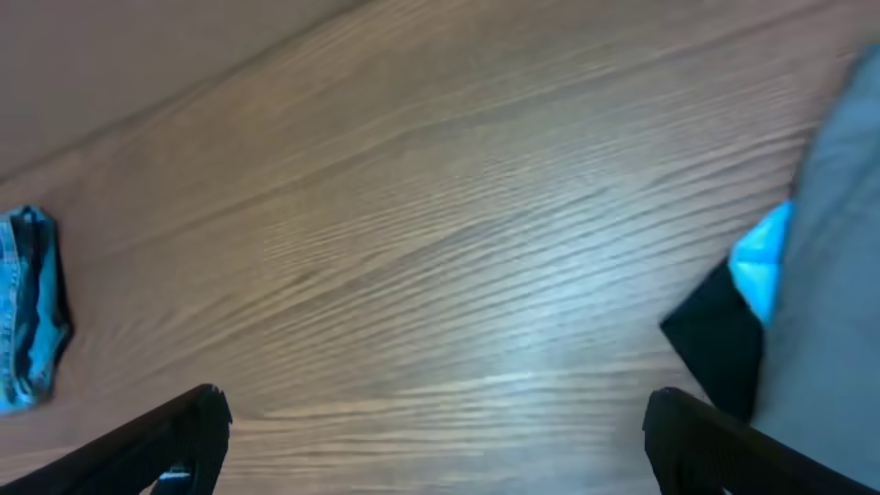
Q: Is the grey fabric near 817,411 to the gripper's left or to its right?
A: right
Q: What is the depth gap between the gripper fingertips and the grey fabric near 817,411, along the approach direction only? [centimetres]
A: roughly 10.2 centimetres
